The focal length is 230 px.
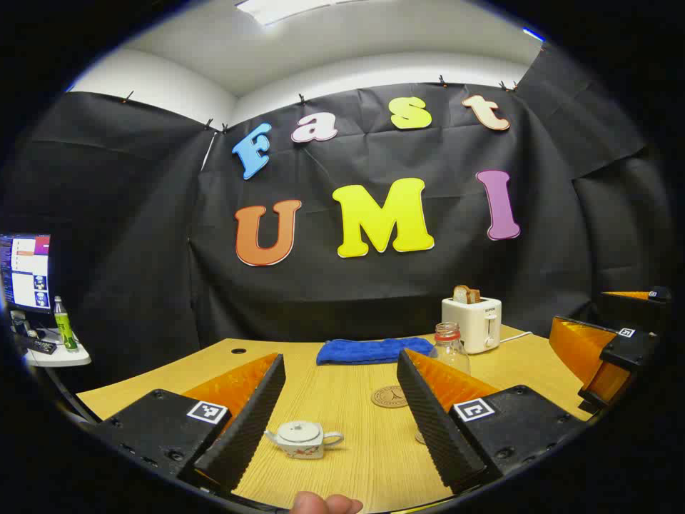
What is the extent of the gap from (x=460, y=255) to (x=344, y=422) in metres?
0.674

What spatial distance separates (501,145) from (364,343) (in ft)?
3.467

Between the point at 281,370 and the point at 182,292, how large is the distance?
0.987 meters

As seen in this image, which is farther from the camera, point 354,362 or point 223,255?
point 223,255

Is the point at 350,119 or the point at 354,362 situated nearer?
the point at 354,362

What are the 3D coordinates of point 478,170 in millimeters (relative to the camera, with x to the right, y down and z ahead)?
(537, -392, 730)

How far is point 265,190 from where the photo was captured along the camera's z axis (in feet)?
3.129

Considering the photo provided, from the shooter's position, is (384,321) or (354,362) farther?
(384,321)

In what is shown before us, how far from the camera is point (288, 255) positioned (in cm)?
86.4

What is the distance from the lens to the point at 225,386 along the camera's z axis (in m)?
0.088

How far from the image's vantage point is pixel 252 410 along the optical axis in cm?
7.4

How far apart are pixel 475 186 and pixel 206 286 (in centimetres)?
123.5

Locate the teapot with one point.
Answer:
(302, 438)

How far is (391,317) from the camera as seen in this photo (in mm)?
752

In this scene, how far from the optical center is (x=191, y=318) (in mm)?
845

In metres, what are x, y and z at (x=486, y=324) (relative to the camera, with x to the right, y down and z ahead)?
(0.365, 0.191, 0.469)

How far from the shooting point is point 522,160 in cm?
66.1

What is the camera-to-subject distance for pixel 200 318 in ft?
2.856
